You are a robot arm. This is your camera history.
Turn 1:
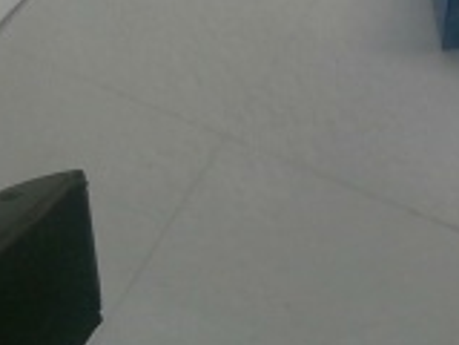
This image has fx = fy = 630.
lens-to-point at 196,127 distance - 0.223 meters
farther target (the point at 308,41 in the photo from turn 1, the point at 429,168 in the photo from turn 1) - the point at 308,41 in the photo from turn 1
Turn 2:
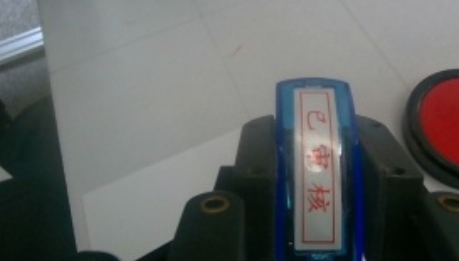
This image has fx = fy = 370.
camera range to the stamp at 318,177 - 0.082 meters
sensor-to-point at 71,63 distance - 0.257 meters
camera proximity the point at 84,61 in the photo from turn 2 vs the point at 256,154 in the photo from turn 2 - the point at 256,154 in the photo from turn 2
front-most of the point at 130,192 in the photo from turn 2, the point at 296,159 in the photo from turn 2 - the point at 296,159 in the photo from turn 2
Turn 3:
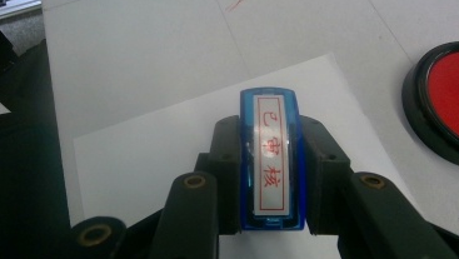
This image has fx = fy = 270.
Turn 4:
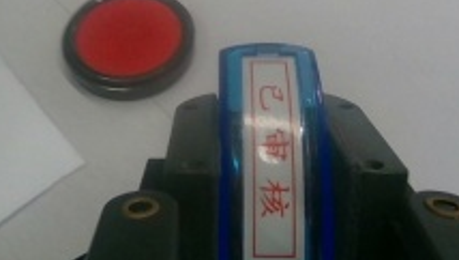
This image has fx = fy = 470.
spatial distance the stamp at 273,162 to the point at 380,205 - 0.019 meters
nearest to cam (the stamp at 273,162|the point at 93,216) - the stamp at 273,162
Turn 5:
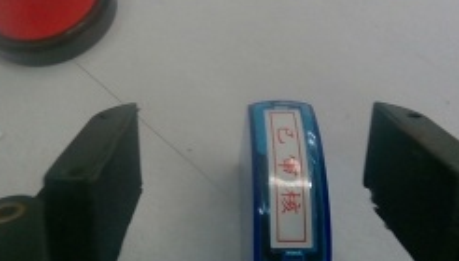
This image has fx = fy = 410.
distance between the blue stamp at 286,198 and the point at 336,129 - 0.081 meters
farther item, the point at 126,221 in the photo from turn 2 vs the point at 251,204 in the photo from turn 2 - the point at 126,221 in the photo from turn 2
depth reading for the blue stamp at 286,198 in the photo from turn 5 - 0.102 meters
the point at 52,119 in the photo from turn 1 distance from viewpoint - 0.238 meters
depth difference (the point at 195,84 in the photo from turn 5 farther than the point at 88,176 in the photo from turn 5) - 0.117 meters
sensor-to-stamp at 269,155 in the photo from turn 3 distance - 0.084 meters
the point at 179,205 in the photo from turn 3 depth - 0.062 meters
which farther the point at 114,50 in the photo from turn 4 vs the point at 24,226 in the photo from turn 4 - the point at 114,50 in the photo from turn 4
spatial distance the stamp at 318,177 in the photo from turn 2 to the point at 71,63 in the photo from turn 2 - 0.222 meters
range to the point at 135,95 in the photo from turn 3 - 0.154 meters
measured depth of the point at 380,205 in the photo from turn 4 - 0.070 meters
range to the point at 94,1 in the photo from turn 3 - 0.177 meters
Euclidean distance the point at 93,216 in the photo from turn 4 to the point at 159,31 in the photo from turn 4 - 0.100 meters
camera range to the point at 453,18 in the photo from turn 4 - 0.268 meters
